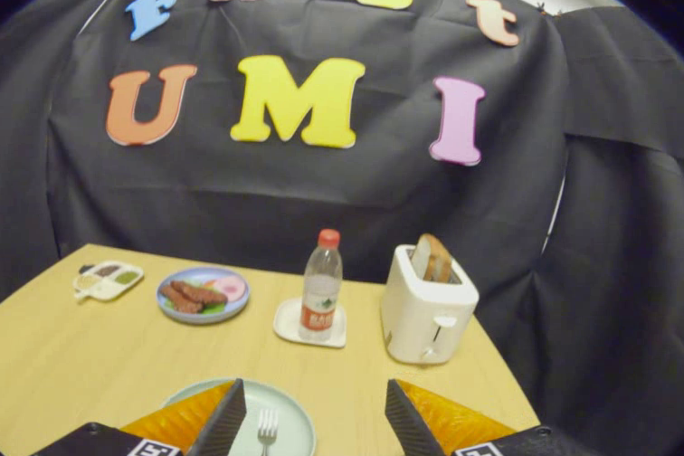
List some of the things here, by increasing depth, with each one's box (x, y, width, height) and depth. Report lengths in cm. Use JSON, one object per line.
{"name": "white toaster", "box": [381, 244, 98, 120], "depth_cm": 42.2}
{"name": "plastic bottle", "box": [299, 229, 43, 112], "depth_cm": 44.9}
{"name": "bread slice", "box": [411, 233, 40, 50], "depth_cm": 47.9}
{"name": "blue plate", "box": [155, 267, 96, 58], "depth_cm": 64.6}
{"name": "orange letter", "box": [106, 64, 91, 82], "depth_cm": 67.5}
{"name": "yellow letter", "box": [231, 55, 134, 93], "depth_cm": 67.8}
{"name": "pink letter", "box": [429, 77, 57, 89], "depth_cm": 71.1}

